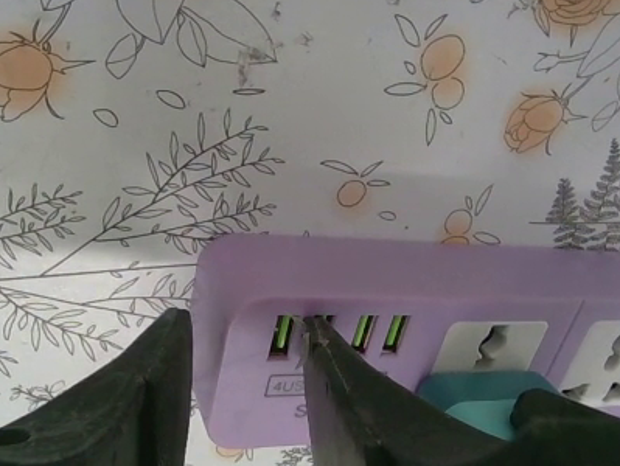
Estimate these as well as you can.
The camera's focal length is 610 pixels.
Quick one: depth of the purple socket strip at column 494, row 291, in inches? It's roughly 6.7 inches from the lens.
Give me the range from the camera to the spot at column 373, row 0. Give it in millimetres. 150 millimetres, roughly.
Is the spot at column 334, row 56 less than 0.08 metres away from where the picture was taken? no
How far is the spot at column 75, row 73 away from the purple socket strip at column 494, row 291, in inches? My estimate is 4.7 inches.
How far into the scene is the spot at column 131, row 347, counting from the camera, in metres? It's roughly 0.113 metres from the lens.
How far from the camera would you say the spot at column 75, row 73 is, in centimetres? 13.0 centimetres, roughly.
